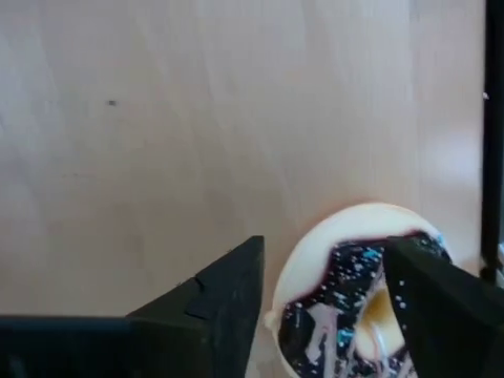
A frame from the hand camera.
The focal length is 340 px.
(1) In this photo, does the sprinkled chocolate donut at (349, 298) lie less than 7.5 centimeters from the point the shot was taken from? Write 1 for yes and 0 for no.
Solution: 0
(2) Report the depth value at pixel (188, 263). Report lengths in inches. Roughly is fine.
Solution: Approximately 5 inches
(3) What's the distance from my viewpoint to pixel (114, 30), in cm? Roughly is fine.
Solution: Approximately 10 centimeters
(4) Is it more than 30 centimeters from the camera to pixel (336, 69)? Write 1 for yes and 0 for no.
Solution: 0
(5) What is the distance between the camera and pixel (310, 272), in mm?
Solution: Approximately 112 millimeters
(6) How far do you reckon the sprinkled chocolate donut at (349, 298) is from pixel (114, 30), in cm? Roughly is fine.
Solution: Approximately 11 centimeters
